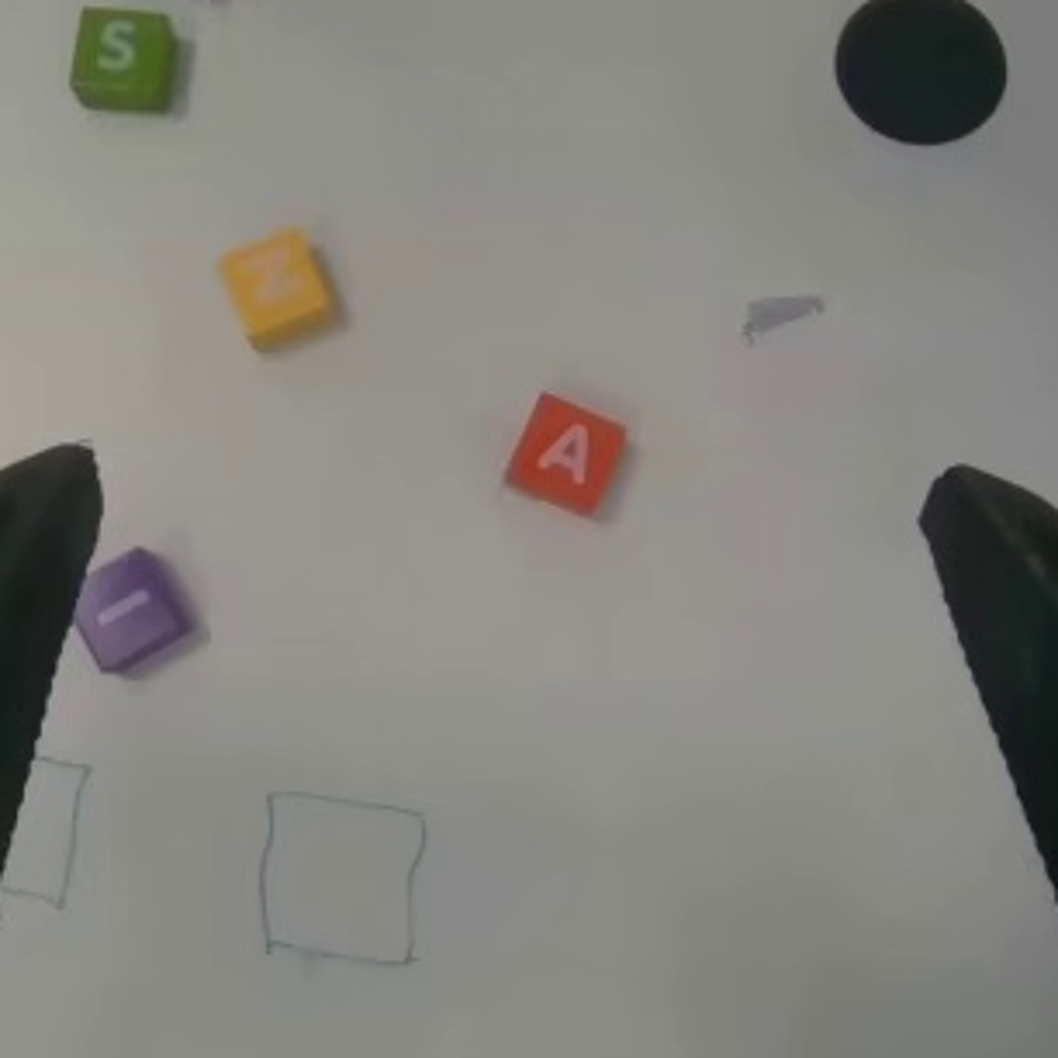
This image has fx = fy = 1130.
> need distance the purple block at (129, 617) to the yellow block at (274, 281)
Approximately 4.6 in.
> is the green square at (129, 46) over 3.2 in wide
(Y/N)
N
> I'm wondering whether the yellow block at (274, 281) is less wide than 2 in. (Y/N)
Y
